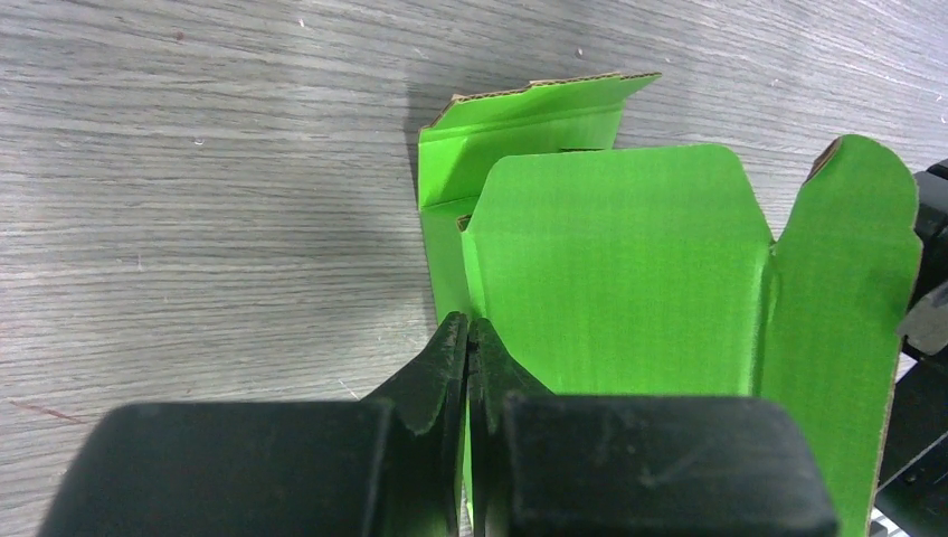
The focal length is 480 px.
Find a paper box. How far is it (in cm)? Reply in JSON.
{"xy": [607, 248], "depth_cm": 10.8}
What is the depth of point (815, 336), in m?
0.100
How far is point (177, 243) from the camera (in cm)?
13.0
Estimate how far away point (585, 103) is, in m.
0.165
